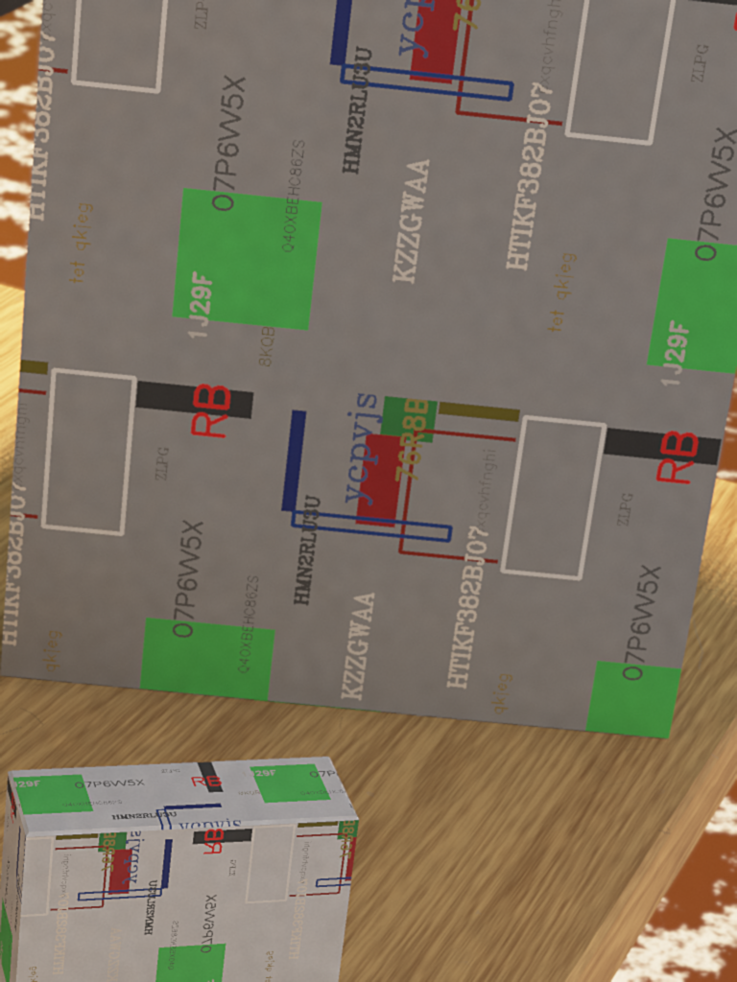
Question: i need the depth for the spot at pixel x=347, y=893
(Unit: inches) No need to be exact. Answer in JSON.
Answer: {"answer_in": 27}

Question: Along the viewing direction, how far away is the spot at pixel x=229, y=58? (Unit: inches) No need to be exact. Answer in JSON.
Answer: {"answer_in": 30}

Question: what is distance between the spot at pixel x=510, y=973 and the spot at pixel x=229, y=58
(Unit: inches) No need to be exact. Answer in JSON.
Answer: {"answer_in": 10}

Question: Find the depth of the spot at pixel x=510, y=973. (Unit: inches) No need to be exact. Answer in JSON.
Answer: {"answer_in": 29}

